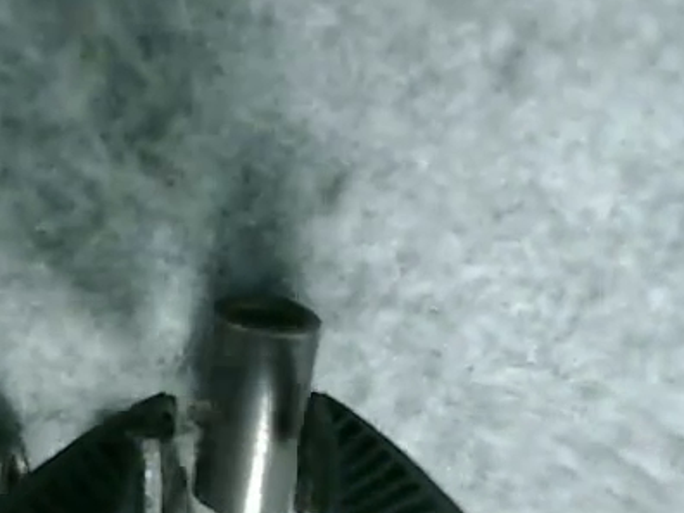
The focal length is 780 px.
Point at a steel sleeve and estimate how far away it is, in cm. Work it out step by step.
Position in the image: (258, 411)
Endpoints: (201, 400), (305, 415)
Apparent size = √((305 − 201)² + (415 − 400)²) = 105 px
True size ≈ 1.7 cm
Distance from the camera = focal length × true size ÷ apparent size = 780 × 1.7 ÷ 105 = 12.6 cm
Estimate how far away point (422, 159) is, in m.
0.13
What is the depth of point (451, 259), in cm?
13.2
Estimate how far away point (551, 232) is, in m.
0.13
